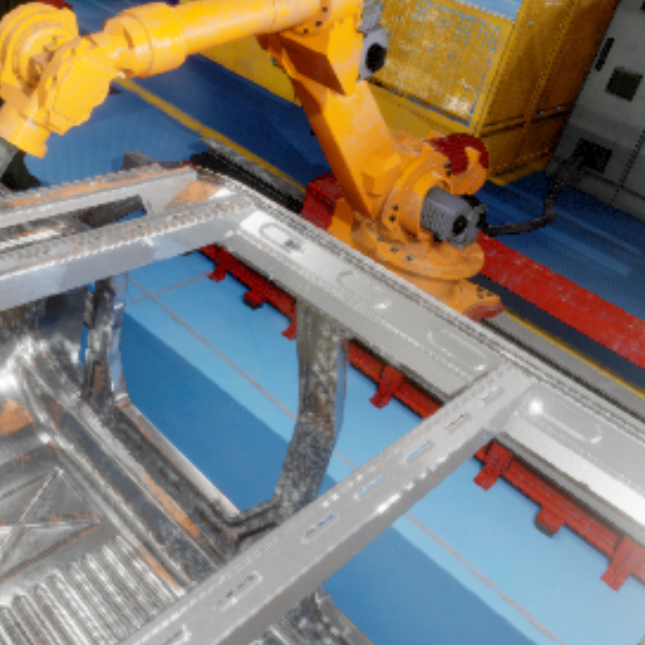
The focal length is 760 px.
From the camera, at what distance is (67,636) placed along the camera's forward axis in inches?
93.0

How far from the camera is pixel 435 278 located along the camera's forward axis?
13.2 ft

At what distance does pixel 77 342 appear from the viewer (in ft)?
9.20

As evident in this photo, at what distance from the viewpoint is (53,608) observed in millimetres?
2415

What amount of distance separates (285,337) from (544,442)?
316 centimetres

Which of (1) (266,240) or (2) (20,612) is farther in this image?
(2) (20,612)

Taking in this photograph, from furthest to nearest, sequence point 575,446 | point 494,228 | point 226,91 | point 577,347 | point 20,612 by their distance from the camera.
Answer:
1. point 226,91
2. point 494,228
3. point 577,347
4. point 20,612
5. point 575,446

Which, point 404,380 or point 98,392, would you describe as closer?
point 98,392

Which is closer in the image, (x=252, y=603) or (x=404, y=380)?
(x=252, y=603)

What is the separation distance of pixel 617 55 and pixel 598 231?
5.32 feet

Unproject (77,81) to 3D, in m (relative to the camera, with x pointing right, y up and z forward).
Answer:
(-0.60, 0.59, 1.73)

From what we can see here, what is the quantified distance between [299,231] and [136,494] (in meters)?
1.51

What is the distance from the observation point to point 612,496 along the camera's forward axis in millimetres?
1256

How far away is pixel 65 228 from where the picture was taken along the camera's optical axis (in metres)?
2.25

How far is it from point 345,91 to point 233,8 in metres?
0.63

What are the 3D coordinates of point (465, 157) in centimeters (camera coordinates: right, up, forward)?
(75, 90, 408)

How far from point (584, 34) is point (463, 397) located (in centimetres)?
702

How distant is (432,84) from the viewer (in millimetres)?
6690

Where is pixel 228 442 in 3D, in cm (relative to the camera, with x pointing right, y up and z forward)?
(-46, -54, 365)

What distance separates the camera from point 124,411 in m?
2.74

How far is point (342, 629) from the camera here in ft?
7.67

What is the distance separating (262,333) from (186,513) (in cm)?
184

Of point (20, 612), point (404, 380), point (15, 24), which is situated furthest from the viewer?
point (404, 380)
